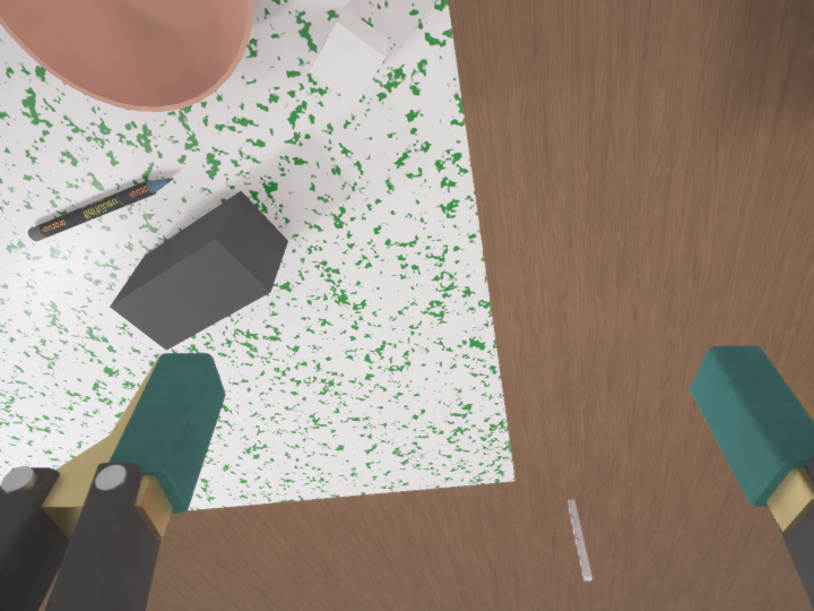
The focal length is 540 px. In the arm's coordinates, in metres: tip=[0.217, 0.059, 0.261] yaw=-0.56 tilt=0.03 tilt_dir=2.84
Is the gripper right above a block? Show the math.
Block: pixel (351, 56)
Spot straight below the gripper: (436, 30)
Error right in the picture ≈ -0.048 m
Error up in the picture ≈ -0.004 m
Picture right, in the arm's axes = (cos(yaw), sin(yaw)) = (cos(-0.56), sin(-0.56)) = (0.847, -0.531)
Picture up, in the arm's axes = (-sin(yaw), cos(yaw)) = (0.531, 0.847)
Move = error right * picture right + error up * picture up = -0.048 * (0.847, -0.531) + (-0.004) * (0.531, 0.847) = (-0.043, 0.022) m
Target = tip + move = (0.217, 0.059) + (-0.043, 0.022) = (0.174, 0.081) m
Distance to move = sqrt((-0.043)^2 + 0.022^2) = 0.048 m
Lined up (within 0.02 m)? 0.048 >= 0.02, so no
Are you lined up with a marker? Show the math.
Marker: pixel (97, 208)
Spot straight below the gripper: (436, 30)
Error right in the picture ≈ -0.248 m
Error up in the picture ≈ -0.117 m
Picture right, in the arm's axes = (cos(yaw), sin(yaw)) = (cos(-0.56), sin(-0.56)) = (0.847, -0.531)
Picture up, in the arm's axes = (-sin(yaw), cos(yaw)) = (0.531, 0.847)
Move = error right * picture right + error up * picture up = -0.248 * (0.847, -0.531) + (-0.117) * (0.531, 0.847) = (-0.272, 0.033) m
Target = tip + move = (0.217, 0.059) + (-0.272, 0.033) = (-0.055, 0.092) m
Distance to move = sqrt((-0.272)^2 + 0.033^2) = 0.274 m
Lined up (within 0.02 m)? 0.274 >= 0.02, so no
